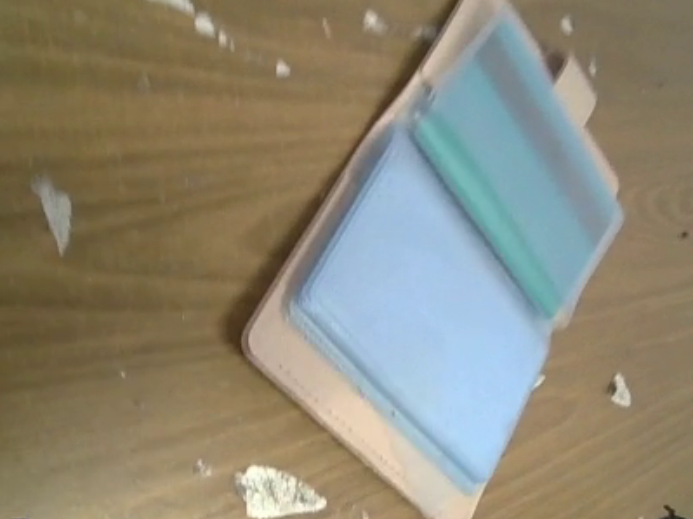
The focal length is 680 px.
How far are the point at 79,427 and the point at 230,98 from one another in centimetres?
8.6

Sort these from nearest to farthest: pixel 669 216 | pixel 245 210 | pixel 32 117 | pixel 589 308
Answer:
pixel 32 117 → pixel 245 210 → pixel 589 308 → pixel 669 216

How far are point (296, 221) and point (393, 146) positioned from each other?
3.6 cm

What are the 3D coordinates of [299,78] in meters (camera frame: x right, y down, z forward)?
(-0.013, -0.048, 0.186)

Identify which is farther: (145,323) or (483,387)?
(483,387)

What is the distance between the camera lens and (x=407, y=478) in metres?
0.19

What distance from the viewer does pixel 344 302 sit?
0.18 metres

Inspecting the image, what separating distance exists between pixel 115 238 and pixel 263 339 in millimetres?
42

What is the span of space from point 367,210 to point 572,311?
0.10 m

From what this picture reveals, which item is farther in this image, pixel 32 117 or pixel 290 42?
pixel 290 42

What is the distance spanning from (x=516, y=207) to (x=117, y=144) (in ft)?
0.42

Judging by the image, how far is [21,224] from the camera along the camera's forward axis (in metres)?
0.14

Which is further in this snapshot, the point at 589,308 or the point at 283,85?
the point at 589,308

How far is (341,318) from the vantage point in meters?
0.17

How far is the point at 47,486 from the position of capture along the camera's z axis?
134 mm

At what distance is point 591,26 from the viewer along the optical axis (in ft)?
0.94

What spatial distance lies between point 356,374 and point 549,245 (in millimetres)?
90

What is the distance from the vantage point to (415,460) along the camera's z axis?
0.20m

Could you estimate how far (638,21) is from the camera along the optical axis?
1.025ft

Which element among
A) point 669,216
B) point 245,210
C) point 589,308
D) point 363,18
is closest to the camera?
point 245,210

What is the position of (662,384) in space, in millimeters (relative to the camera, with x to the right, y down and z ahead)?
(145, 58, 311)

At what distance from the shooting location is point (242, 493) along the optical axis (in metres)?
0.16

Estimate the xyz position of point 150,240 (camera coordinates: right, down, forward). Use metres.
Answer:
(-0.044, -0.004, 0.154)
